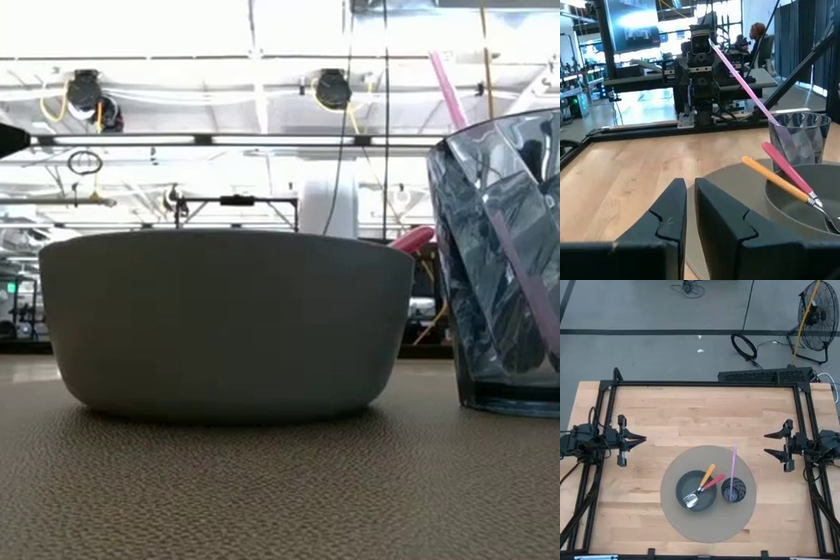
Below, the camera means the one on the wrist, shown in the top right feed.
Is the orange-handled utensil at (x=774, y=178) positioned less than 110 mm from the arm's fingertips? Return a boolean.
False
